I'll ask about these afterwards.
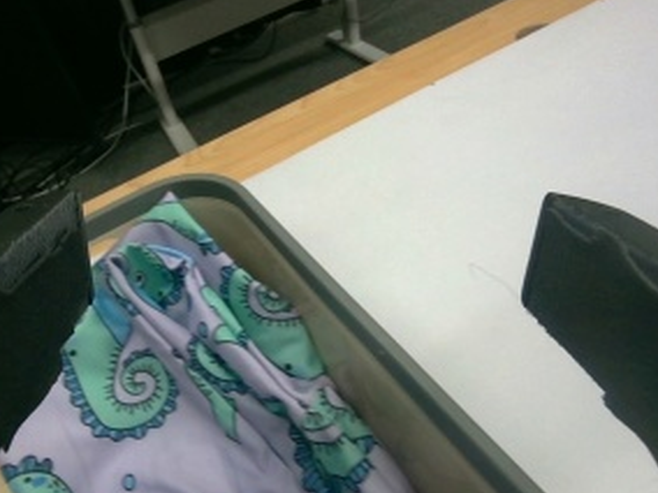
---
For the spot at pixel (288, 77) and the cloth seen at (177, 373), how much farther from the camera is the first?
1659 mm
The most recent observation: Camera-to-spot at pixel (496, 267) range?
287 mm
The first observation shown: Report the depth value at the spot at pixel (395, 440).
173 mm
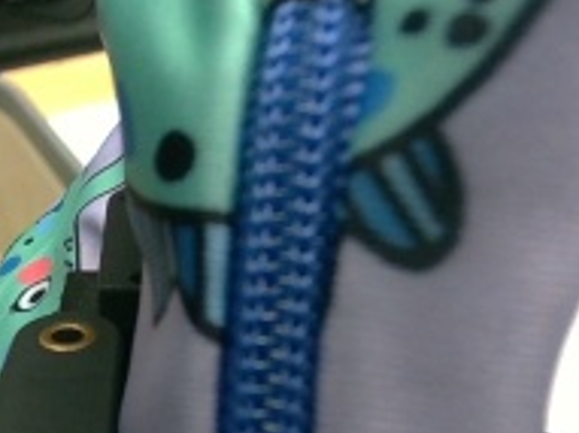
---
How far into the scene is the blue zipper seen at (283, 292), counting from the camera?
54 mm
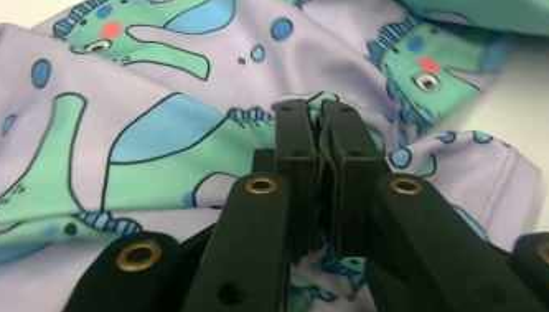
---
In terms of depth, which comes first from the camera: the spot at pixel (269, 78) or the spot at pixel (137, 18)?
The spot at pixel (269, 78)
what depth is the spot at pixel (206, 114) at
116 mm
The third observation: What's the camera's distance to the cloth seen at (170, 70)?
149 mm
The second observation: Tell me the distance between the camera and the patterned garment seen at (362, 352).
54 mm
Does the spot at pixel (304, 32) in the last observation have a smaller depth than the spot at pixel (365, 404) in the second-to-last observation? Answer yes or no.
No
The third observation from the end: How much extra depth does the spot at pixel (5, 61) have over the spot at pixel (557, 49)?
937 mm
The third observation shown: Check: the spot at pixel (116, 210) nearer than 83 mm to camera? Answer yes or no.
No
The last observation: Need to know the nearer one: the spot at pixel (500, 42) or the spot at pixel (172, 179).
The spot at pixel (172, 179)
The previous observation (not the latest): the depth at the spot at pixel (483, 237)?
53 mm
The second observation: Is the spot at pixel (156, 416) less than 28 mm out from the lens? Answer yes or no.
No
